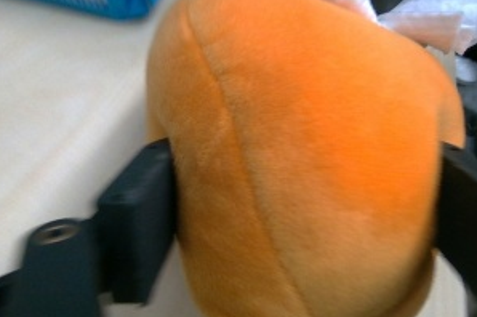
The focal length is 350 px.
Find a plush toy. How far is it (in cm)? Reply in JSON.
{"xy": [304, 151], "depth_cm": 7.0}
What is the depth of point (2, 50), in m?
0.196
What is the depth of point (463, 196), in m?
0.077
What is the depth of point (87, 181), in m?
0.164
